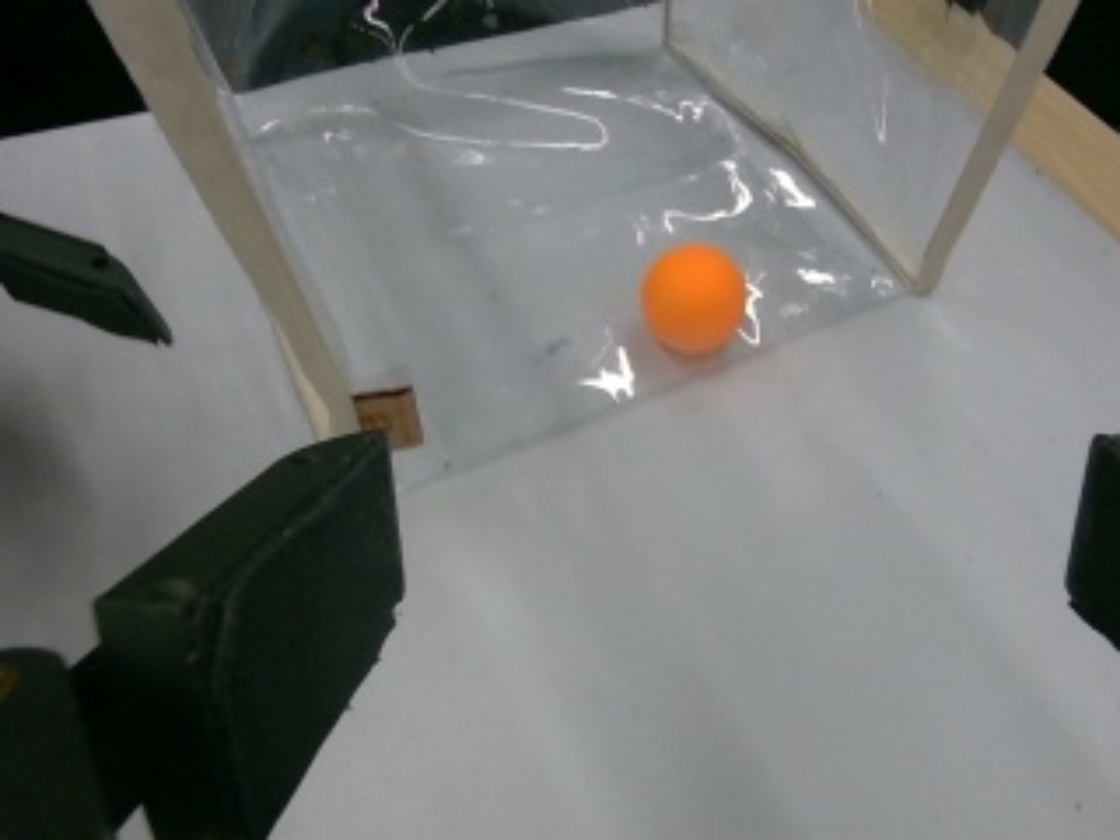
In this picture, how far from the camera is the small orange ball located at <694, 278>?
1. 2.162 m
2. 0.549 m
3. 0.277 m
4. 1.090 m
3. 0.277 m
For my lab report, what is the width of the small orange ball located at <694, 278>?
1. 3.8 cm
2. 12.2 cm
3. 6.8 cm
1. 3.8 cm
